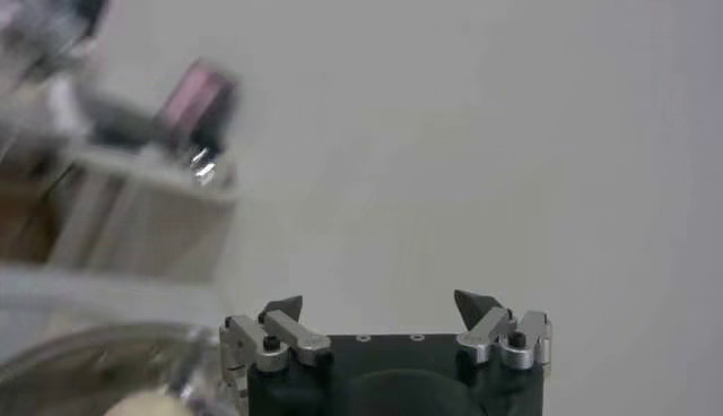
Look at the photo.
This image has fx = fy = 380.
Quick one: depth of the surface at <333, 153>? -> Maybe 76.3 cm.
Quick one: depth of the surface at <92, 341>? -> Maybe 31.2 cm.
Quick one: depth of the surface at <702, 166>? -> Maybe 39.6 cm.
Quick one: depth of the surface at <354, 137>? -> Maybe 73.7 cm.
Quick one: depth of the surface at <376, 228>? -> Maybe 64.5 cm.
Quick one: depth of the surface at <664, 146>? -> Maybe 42.2 cm.
